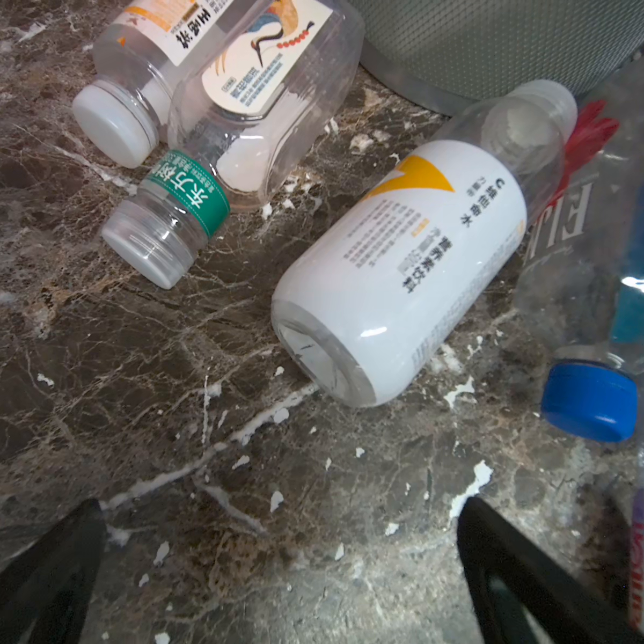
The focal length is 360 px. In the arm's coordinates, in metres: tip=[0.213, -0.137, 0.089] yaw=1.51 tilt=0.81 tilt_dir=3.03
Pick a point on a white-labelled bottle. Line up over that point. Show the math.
White-labelled bottle: at (375, 293)
Going straight down, the gripper lands at: (265, 488)
Error right in the picture ≈ 0.036 m
Error up in the picture ≈ 0.064 m
Picture right, in the arm's axes = (cos(yaw), sin(yaw)) = (cos(1.51), sin(1.51)) = (0.061, 0.998)
Picture up, in the arm's axes = (-sin(yaw), cos(yaw)) = (-0.998, 0.061)
Move = error right × picture right + error up × picture up = 0.036 × (0.061, 0.998) + 0.064 × (-0.998, 0.061) = (-0.062, 0.040) m
Target = tip + move = (0.213, -0.137) + (-0.062, 0.040) = (0.151, -0.097) m
Length of the move = √((-0.062)² + 0.040²) = 0.074 m
Already lined up (within 0.02 m)? 0.074 ≥ 0.02, so no
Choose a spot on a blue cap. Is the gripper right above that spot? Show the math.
Blue cap: at (590, 396)
Going straight down, the gripper lands at: (265, 488)
Error right in the picture ≈ 0.129 m
Error up in the picture ≈ 0.034 m
Picture right, in the arm's axes = (cos(yaw), sin(yaw)) = (cos(1.51), sin(1.51)) = (0.061, 0.998)
Picture up, in the arm's axes = (-sin(yaw), cos(yaw)) = (-0.998, 0.061)
Move = error right × picture right + error up × picture up = 0.129 × (0.061, 0.998) + 0.034 × (-0.998, 0.061) = (-0.026, 0.131) m
Target = tip + move = (0.213, -0.137) + (-0.026, 0.131) = (0.187, -0.006) m
Length of the move = √((-0.026)² + 0.131²) = 0.134 m
Lined up (within 0.02 m)? 0.134 ≥ 0.02, so no
